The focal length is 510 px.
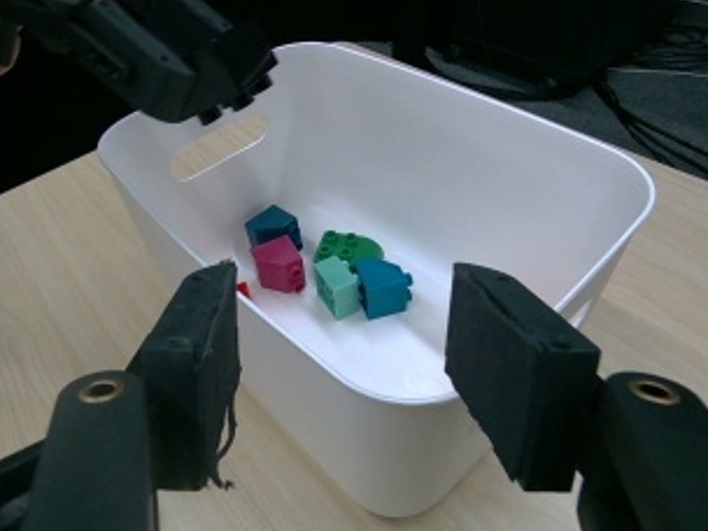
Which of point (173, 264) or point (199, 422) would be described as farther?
point (173, 264)

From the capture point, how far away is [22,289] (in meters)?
0.399

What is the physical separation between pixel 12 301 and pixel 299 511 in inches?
11.66

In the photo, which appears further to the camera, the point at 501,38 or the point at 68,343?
the point at 501,38

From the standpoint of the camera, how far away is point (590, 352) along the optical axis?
7.1 centimetres

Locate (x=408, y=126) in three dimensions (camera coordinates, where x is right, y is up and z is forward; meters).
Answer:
(0.035, 0.092, 0.341)

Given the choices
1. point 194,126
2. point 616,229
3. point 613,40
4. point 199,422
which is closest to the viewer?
point 199,422

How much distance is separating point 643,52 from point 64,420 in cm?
232.2

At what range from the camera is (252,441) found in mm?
309

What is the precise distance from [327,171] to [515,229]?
16.0 centimetres

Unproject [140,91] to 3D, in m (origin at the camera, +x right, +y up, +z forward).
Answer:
(-0.074, 0.060, 0.168)

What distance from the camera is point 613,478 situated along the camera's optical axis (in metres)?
0.068

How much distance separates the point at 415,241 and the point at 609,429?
1.076ft

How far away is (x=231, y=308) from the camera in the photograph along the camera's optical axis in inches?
3.45

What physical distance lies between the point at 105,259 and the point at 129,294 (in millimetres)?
53

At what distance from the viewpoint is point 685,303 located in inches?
14.84

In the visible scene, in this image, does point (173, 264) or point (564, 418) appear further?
point (173, 264)

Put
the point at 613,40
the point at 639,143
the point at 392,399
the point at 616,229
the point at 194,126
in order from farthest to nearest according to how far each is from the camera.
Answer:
the point at 613,40 → the point at 639,143 → the point at 194,126 → the point at 616,229 → the point at 392,399

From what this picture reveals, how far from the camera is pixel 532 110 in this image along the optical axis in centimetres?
172.8

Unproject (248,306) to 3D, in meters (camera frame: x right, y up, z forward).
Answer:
(-0.042, -0.016, 0.198)

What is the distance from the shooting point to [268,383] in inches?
9.93

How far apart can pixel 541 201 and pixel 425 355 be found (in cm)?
12.2

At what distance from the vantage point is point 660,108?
171.6 cm
